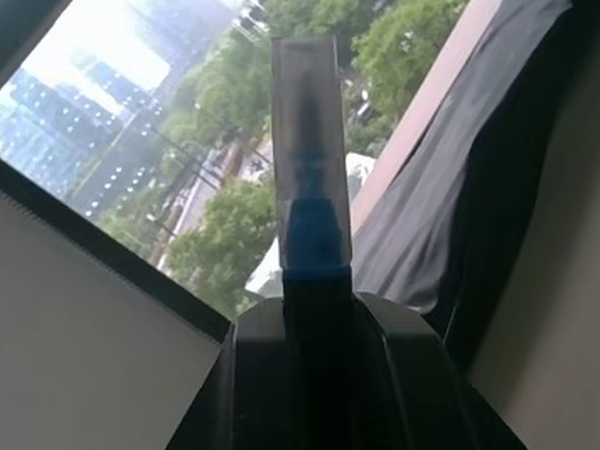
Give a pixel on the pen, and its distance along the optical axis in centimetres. x=309, y=152, 9.5 centimetres
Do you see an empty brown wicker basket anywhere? nope
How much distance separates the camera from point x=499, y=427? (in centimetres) 6.8 centimetres.
